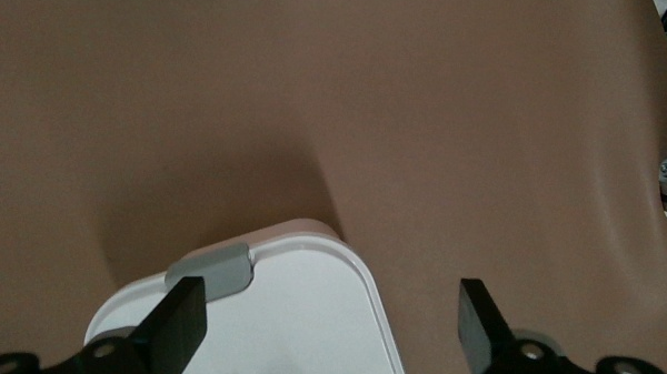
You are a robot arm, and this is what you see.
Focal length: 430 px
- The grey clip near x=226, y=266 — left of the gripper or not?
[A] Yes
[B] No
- [A] Yes
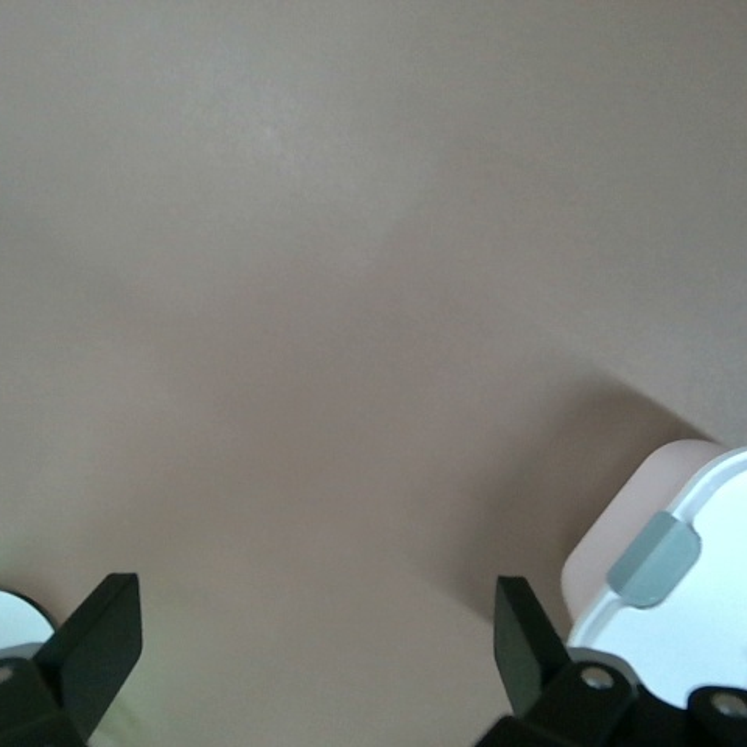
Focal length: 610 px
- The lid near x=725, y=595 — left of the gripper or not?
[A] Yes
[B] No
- [B] No
